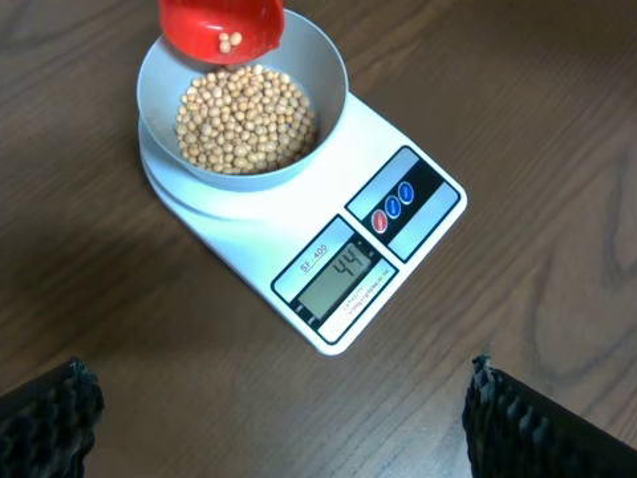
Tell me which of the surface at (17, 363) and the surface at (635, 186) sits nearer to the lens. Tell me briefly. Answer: The surface at (17, 363) is nearer the lens.
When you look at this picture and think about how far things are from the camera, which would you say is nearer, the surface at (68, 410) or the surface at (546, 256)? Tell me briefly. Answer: I'd say the surface at (68, 410).
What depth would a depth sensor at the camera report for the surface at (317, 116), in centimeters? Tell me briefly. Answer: Approximately 28.2cm.
